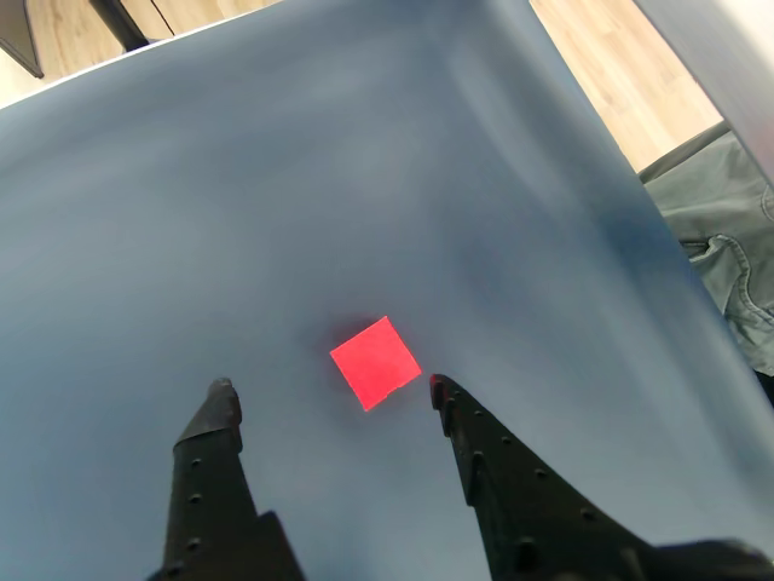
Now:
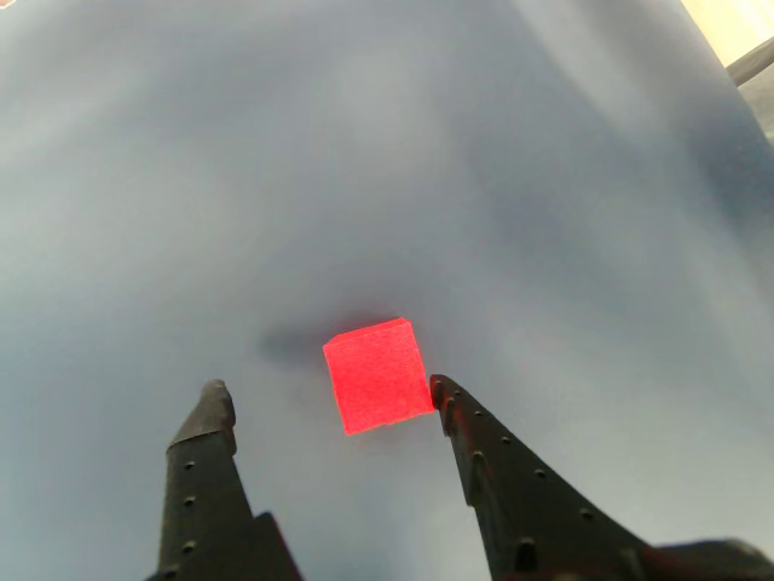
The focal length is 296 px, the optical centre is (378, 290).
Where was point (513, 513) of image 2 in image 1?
on the gripper
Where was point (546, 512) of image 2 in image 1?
on the gripper
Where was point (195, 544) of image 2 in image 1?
on the gripper
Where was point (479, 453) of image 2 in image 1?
on the gripper
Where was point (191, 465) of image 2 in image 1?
on the gripper
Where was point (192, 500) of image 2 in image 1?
on the gripper
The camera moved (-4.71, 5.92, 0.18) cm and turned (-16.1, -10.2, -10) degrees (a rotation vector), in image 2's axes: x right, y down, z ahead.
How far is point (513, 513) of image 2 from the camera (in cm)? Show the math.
In image 1: it moves with the camera, so can't triangulate
Depth by eye ≈ 6.5 cm
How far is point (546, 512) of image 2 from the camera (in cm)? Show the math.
In image 1: it moves with the camera, so can't triangulate
Depth by eye ≈ 6.5 cm
